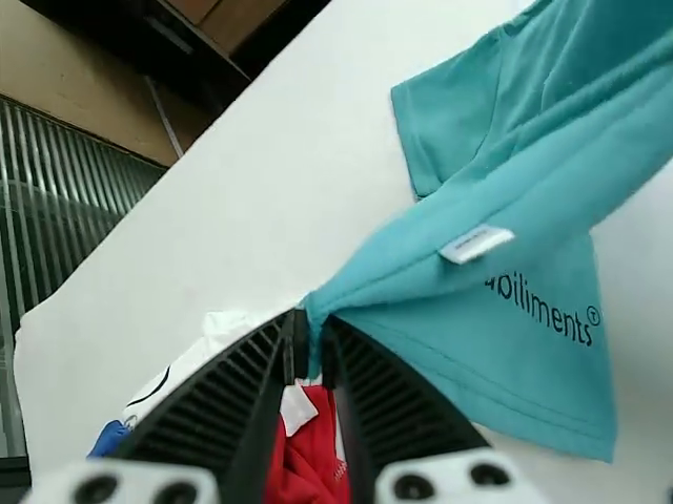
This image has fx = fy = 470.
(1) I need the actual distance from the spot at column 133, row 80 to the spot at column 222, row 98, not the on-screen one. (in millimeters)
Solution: 305 millimeters
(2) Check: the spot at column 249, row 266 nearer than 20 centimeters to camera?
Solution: no
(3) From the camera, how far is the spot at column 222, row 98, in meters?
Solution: 1.706 meters
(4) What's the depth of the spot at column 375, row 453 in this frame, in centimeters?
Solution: 8.2 centimeters
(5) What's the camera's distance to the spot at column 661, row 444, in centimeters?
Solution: 26.2 centimeters
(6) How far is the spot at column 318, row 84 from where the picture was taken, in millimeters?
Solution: 470 millimeters
